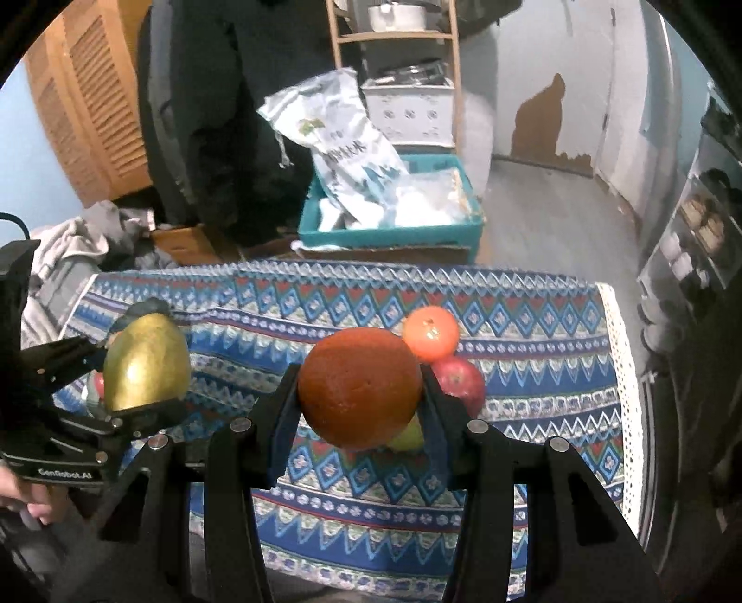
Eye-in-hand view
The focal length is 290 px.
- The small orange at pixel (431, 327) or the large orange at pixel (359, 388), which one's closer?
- The nearer one is the large orange.
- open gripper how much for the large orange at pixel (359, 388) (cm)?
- That'd be about 4.4 cm.
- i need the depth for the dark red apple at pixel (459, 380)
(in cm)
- I'd say 25.6 cm.
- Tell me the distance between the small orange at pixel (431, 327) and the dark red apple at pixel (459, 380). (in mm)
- My estimate is 66 mm.
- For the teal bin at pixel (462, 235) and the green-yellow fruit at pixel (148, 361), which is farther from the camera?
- The farther one is the teal bin.
